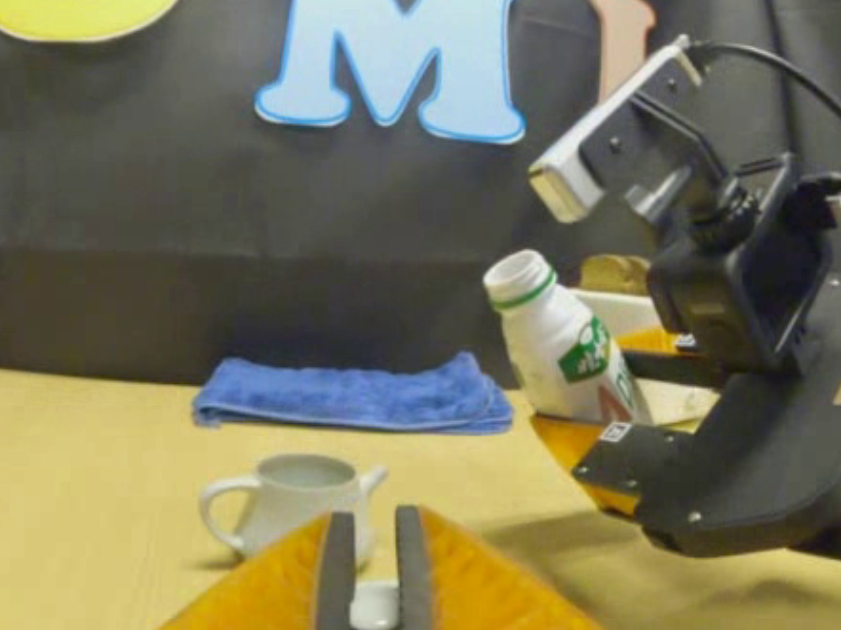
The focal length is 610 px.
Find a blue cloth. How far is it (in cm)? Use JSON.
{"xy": [440, 402], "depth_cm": 68.2}
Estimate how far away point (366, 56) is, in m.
0.782
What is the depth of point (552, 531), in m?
0.397
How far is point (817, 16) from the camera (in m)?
0.849
